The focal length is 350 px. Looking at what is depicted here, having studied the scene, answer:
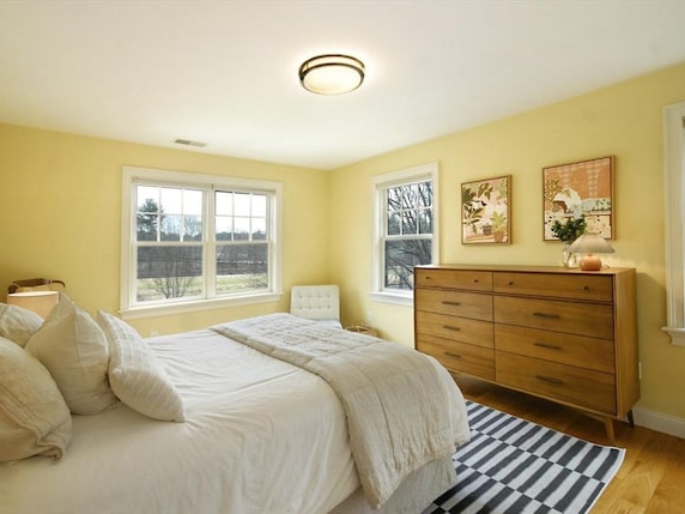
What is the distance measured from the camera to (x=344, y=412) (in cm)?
148

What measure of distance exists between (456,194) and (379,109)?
4.17 feet

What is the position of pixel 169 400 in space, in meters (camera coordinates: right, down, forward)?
(-0.62, 0.51, 1.23)

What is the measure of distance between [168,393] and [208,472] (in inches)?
12.5

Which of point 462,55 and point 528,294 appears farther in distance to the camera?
point 528,294

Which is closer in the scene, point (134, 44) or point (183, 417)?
point (183, 417)

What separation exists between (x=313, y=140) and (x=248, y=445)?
327cm

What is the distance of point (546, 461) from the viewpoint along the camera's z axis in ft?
7.18

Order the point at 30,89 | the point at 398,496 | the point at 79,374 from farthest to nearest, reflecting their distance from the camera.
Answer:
1. the point at 30,89
2. the point at 398,496
3. the point at 79,374

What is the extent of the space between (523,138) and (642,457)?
250cm

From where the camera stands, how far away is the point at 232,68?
230 cm

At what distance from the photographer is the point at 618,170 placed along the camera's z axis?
2.70 meters

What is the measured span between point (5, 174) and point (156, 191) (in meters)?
1.27

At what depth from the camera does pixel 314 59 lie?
2198 mm

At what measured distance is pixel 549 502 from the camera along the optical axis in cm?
185

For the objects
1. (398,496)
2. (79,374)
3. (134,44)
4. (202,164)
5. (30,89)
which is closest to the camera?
(79,374)

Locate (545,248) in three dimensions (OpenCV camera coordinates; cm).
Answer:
(174, -7, 309)

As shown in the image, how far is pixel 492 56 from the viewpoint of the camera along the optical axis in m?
2.24

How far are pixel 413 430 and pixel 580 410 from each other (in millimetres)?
1778

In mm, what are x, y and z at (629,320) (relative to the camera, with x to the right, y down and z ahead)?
(1965, 435, 2484)

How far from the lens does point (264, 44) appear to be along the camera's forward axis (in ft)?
6.72

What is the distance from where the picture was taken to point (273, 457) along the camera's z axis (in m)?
1.24

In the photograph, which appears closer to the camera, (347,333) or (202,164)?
(347,333)
